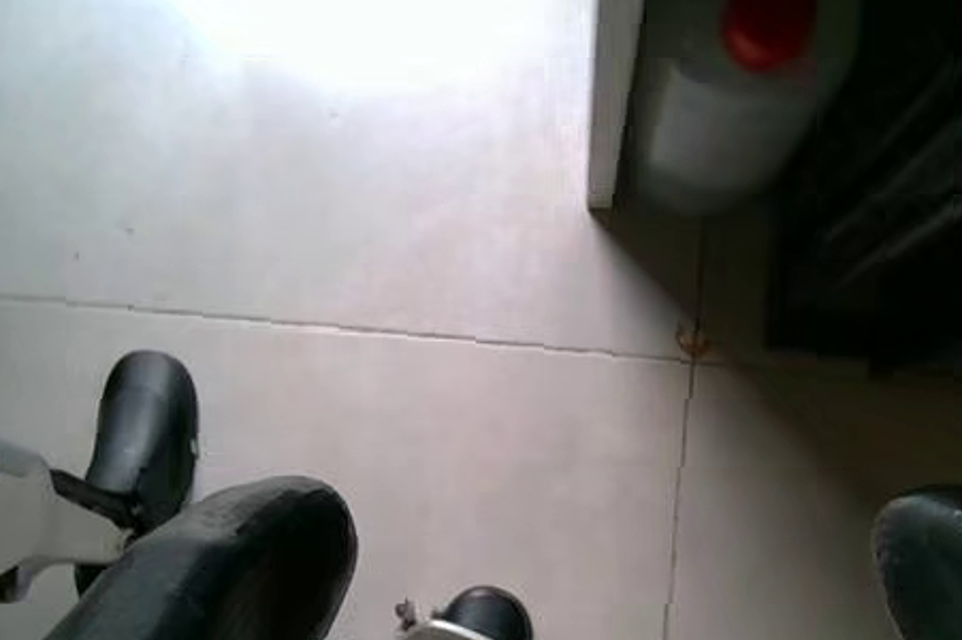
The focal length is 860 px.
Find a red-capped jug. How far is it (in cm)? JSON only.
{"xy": [726, 82], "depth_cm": 43.2}
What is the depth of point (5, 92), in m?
0.66
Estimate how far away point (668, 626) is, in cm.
61.6
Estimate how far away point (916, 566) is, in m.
0.10
